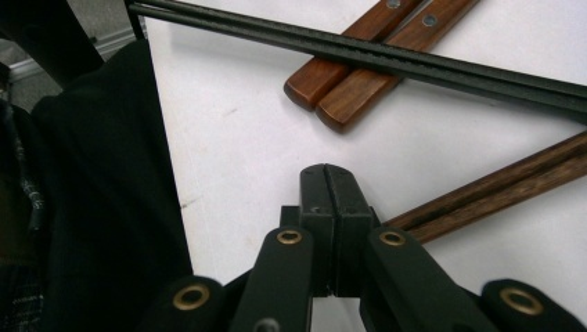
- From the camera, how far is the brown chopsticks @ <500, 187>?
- Close to 10.2 centimetres.
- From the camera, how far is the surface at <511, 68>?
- Close to 12.2 centimetres.
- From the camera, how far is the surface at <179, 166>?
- Close to 12.6 centimetres.
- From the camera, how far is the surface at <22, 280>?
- Close to 15.6 centimetres.
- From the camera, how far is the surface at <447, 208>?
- Close to 10.2 centimetres.
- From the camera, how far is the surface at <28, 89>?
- Close to 109.0 centimetres.
